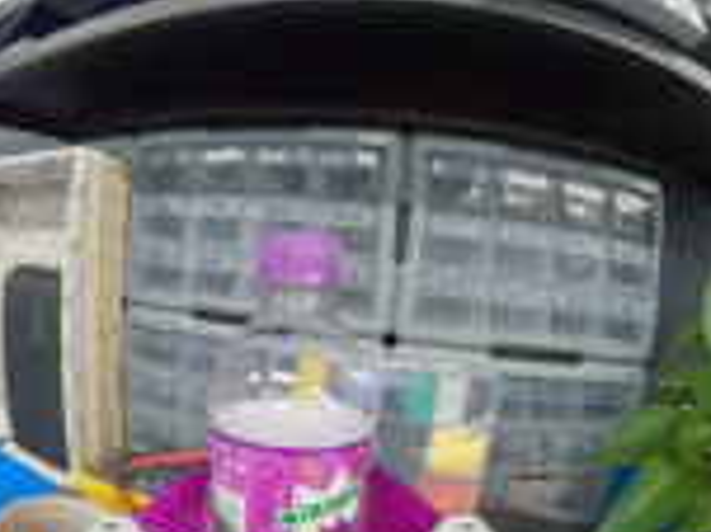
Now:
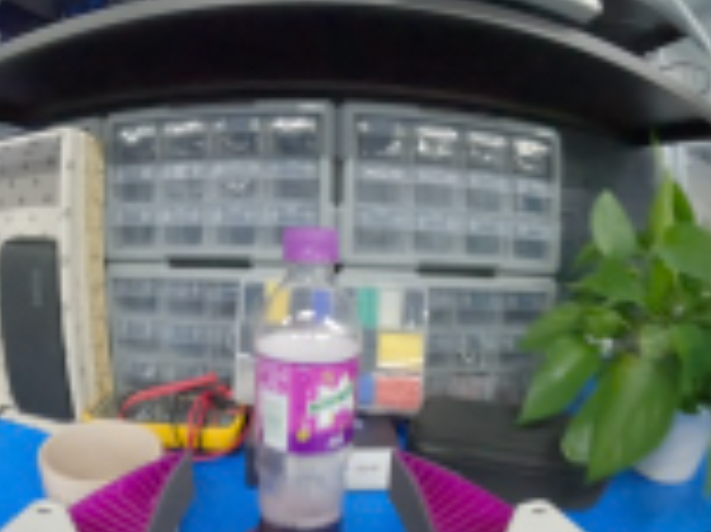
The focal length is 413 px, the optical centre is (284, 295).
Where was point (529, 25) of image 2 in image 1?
[635, 44]
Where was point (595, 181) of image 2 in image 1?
[686, 244]
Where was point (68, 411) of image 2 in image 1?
[63, 462]
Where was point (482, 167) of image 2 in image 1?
[576, 225]
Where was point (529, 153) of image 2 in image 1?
[629, 210]
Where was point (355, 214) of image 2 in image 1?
[421, 276]
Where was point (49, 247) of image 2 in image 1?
[54, 281]
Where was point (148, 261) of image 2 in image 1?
[171, 308]
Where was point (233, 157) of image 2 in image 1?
[276, 195]
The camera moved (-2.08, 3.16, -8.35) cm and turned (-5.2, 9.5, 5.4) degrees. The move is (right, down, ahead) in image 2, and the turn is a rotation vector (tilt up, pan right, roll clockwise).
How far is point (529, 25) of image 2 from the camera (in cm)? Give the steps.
Same point in image 1: (635, 44)
Lens distortion: too large to triangulate
Estimated depth: about 25.5 cm
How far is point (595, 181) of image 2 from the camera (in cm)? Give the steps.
Same point in image 1: (686, 244)
Lens distortion: too large to triangulate
Estimated depth: about 54.8 cm
